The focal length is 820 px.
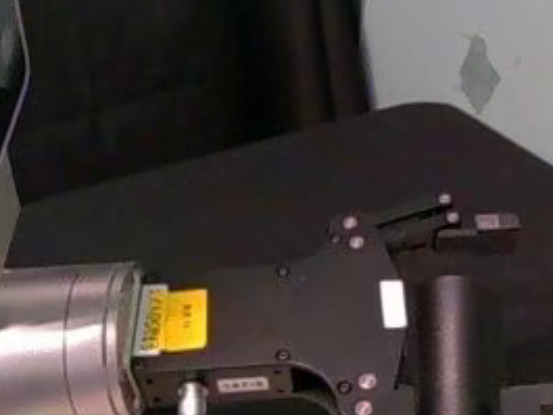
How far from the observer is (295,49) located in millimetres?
924

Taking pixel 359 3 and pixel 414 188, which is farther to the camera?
pixel 359 3

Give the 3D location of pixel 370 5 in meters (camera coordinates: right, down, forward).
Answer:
(0.106, -0.230, 0.918)

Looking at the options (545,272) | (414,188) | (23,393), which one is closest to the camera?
(23,393)

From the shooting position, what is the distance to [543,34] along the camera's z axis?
0.613 meters

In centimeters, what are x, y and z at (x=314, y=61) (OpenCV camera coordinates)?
(4.3, -16.7, 93.6)

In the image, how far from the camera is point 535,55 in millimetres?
634

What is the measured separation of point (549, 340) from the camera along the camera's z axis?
1.502 feet

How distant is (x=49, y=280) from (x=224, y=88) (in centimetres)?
68.2

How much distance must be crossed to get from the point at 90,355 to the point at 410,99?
65.1 cm

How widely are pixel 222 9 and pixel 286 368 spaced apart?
0.695 m

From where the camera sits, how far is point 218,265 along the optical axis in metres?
0.609

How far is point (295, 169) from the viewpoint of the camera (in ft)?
2.353

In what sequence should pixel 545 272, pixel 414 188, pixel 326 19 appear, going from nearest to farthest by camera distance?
pixel 545 272 < pixel 414 188 < pixel 326 19

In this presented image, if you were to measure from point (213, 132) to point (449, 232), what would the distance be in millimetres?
682

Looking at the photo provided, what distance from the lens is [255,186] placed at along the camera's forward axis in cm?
70.4

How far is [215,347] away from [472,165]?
41.8cm

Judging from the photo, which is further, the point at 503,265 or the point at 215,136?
the point at 215,136

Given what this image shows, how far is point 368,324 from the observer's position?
29.3cm

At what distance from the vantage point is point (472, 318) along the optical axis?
166 millimetres

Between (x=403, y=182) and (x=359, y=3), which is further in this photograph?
(x=359, y=3)

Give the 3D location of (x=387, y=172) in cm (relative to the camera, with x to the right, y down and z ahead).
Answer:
(9.3, -3.0, 68.2)

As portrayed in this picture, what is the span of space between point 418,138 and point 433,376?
58.2 centimetres
